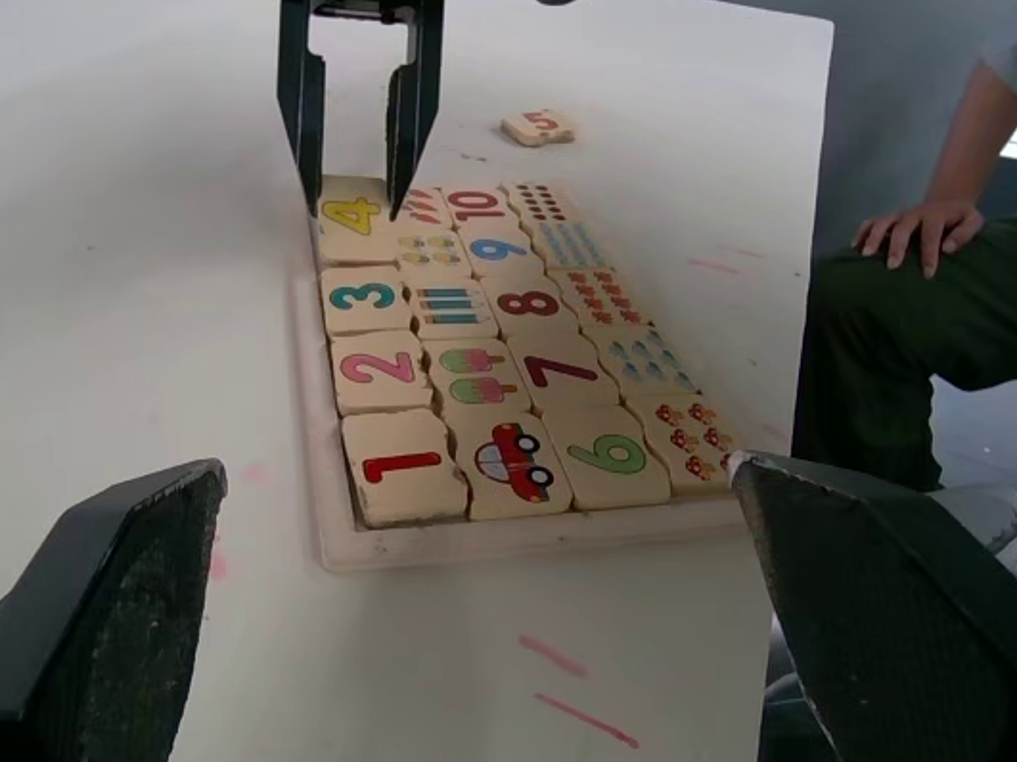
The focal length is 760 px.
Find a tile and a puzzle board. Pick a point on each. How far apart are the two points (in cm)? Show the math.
Tile: at (406, 479), depth ≈ 19.0 cm
Puzzle board: at (489, 431), depth ≈ 20.8 cm
Difference across the image ≈ 2.5 cm
Depth difference = 20.8 - 19.0 = 1.8 cm
Distance = √(difference across the image² + depth difference²) = √(2.5² + 1.8²) = 3.1 cm
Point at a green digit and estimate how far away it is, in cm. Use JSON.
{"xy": [629, 462], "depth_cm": 20.4}
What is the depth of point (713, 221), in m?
0.333
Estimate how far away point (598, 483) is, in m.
0.197
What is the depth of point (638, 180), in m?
0.359
